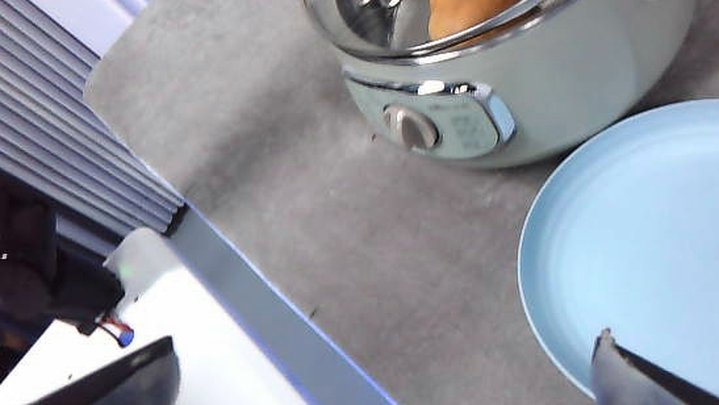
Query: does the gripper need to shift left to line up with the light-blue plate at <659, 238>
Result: Nope.
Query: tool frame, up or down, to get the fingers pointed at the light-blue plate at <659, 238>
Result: Shift down.
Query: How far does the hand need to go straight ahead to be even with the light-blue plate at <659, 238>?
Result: 222 millimetres from the fingertips.
